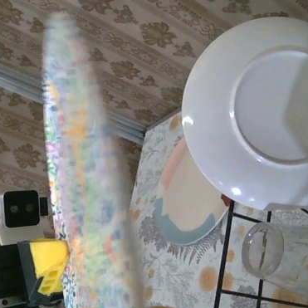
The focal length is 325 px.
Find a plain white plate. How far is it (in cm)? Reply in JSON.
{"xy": [274, 109], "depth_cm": 31.1}
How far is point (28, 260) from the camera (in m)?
0.31
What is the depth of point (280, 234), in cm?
30.6
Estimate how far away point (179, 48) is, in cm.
63.5
